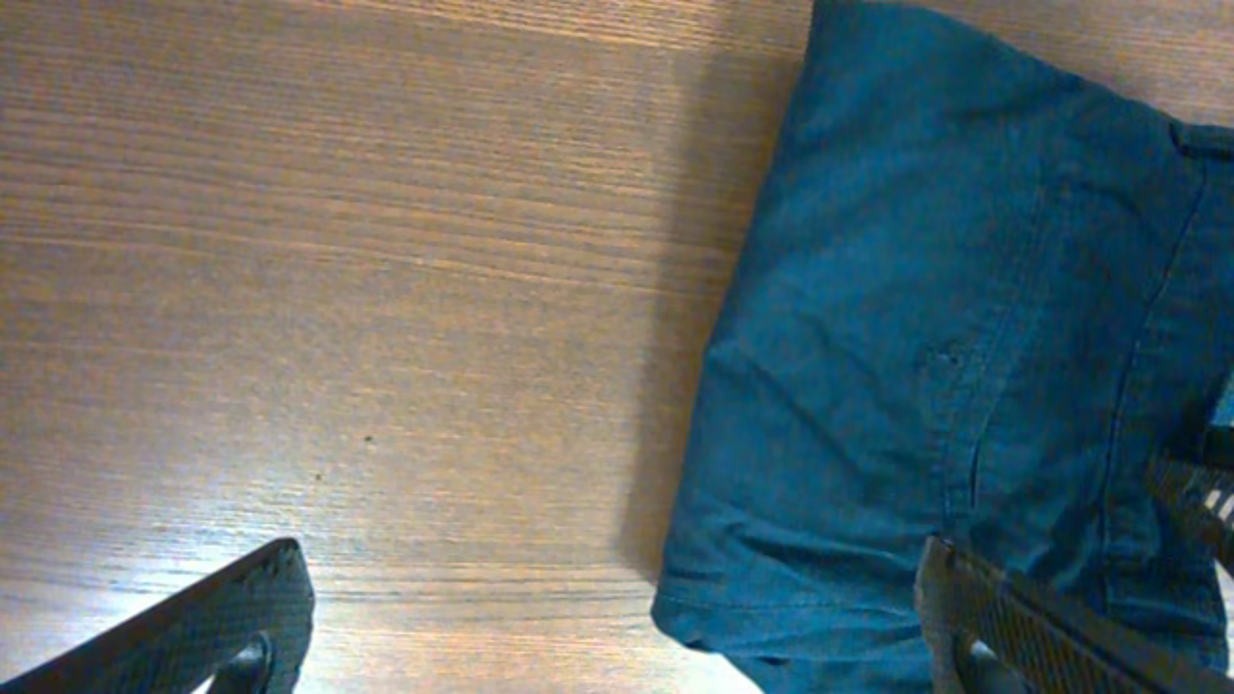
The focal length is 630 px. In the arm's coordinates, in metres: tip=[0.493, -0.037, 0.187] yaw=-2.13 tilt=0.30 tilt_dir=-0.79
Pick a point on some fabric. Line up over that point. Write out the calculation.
Fabric: at (970, 347)
Going straight down, the gripper lands at: (587, 354)
Gap right in the image ≈ 0.153 m
Gap up in the image ≈ 0.011 m
Image right, in the arm's axes = (cos(yaw), sin(yaw)) = (cos(-2.13), sin(-2.13)) = (-0.531, -0.848)
Image up, in the arm's axes = (-sin(yaw), cos(yaw)) = (0.848, -0.531)
Move = gap right × image right + gap up × image up = 0.153 × (-0.531, -0.848) + 0.011 × (0.848, -0.531) = (-0.072, -0.136) m
Target = tip + move = (0.493, -0.037) + (-0.072, -0.136) = (0.421, -0.173) m
Distance to move = √((-0.072)² + (-0.136)²) = 0.154 m
Already lined up (within 0.02 m)? 0.154 ≥ 0.02, so no
